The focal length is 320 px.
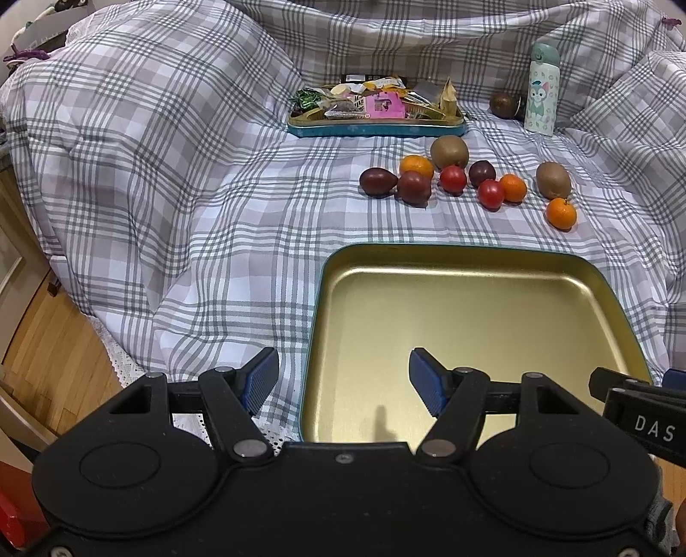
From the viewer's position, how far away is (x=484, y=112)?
22.09 inches

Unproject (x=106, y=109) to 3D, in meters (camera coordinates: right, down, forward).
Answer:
(-0.305, -0.217, 0.278)

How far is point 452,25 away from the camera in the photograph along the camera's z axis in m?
0.445

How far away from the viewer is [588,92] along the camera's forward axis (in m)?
0.438

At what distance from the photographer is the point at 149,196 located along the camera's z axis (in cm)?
33.2

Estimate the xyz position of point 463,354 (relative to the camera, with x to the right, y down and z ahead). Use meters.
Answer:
(0.104, 0.067, 0.266)

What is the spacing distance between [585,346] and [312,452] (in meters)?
0.319

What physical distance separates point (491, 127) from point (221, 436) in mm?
618

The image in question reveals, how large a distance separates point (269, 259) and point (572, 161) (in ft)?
1.770

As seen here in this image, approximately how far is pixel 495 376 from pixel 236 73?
575mm

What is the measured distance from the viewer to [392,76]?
22.08 inches

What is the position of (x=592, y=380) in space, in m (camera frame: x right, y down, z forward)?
(0.150, 0.061, 0.145)

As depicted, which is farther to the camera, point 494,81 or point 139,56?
point 494,81

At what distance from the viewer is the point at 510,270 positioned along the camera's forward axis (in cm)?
31.4

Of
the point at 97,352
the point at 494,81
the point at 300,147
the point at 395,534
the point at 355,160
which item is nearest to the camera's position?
the point at 395,534

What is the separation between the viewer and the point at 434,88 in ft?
1.703

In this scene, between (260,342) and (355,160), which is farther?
(355,160)

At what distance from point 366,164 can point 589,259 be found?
1.039 ft

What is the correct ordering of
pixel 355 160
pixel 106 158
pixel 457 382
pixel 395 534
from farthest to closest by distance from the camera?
pixel 355 160
pixel 106 158
pixel 457 382
pixel 395 534

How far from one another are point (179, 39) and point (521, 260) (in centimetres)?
59.3

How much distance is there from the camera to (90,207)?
310mm

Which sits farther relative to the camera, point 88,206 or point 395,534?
point 88,206

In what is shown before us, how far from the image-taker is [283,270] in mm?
309
